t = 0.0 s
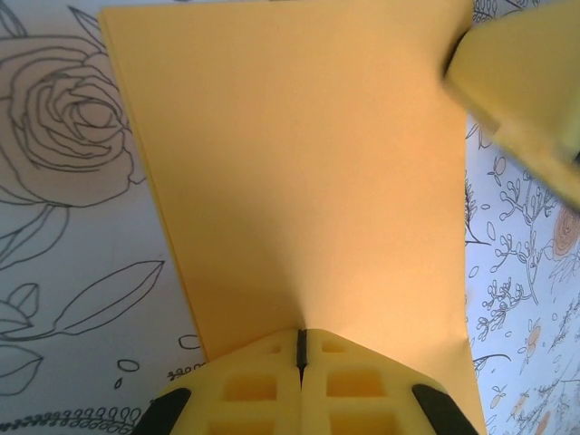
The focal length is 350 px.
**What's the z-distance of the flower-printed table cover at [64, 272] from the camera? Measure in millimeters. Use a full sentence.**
Relative to the camera, the flower-printed table cover at [64, 272] sits at a depth of 59 mm.

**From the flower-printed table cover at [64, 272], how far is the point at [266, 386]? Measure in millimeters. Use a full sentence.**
The flower-printed table cover at [64, 272] and the point at [266, 386] are 44 mm apart.

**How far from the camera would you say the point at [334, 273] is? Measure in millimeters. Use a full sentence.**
The z-distance from the camera to the point at [334, 273] is 94 mm.

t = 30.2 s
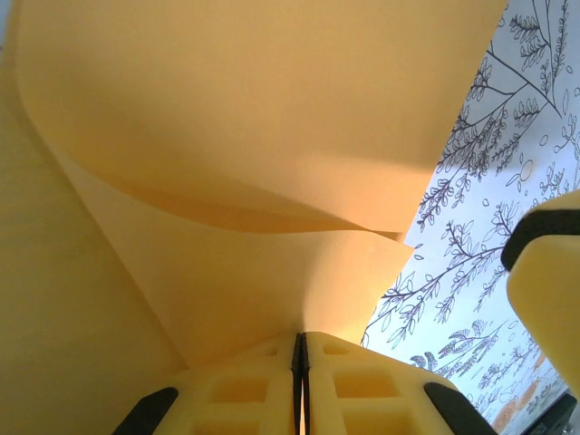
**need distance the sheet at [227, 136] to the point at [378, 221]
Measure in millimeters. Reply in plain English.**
Straight-line distance, the sheet at [227, 136] to the point at [378, 221]: 51 mm.

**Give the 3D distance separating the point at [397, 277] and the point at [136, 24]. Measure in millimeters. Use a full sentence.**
The point at [397, 277] and the point at [136, 24] are 94 mm apart.

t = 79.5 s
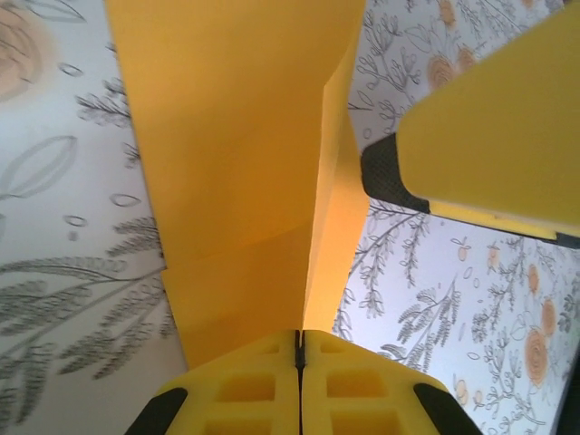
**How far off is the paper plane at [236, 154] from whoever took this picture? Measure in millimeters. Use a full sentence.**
Along the camera's viewing axis, the paper plane at [236, 154] is 118 mm out.

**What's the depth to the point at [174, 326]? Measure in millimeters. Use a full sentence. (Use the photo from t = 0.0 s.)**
The point at [174, 326] has a depth from the camera of 73 mm.

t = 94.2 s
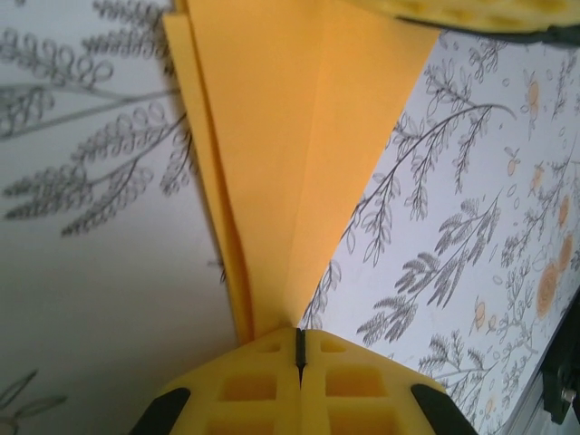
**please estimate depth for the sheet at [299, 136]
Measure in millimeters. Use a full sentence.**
Along the camera's viewing axis, the sheet at [299, 136] is 87 mm out.

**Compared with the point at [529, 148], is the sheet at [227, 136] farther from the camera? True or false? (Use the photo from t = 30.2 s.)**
false

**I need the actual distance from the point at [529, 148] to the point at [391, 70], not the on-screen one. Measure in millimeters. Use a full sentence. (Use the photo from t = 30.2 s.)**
Between the point at [529, 148] and the point at [391, 70], the distance is 85 mm.

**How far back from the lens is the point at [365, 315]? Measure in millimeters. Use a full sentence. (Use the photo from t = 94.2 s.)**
From where the picture was taken, the point at [365, 315] is about 115 mm away.

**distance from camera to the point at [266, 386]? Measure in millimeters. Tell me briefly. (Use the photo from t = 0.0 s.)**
The depth of the point at [266, 386] is 72 mm.

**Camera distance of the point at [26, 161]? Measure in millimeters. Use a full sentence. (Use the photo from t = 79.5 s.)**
The distance from the camera to the point at [26, 161] is 85 mm.

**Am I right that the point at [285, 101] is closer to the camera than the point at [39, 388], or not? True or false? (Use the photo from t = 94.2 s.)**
false

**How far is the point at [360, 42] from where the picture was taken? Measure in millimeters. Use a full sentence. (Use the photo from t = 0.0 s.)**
The point at [360, 42] has a depth from the camera of 80 mm.

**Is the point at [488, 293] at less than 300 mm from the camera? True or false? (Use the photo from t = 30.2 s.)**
true

